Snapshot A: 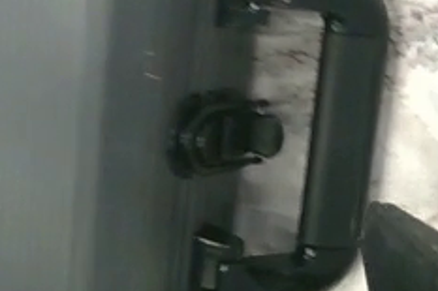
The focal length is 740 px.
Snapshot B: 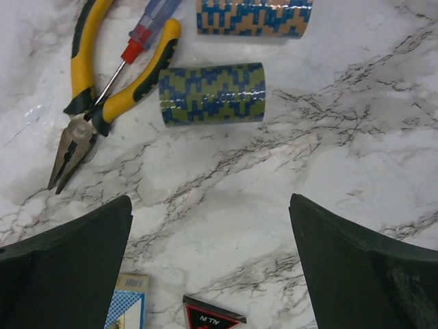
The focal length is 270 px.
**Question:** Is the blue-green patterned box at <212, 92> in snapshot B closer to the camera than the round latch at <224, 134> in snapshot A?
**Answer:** Yep.

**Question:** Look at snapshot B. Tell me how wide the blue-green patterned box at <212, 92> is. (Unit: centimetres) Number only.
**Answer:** 3.5

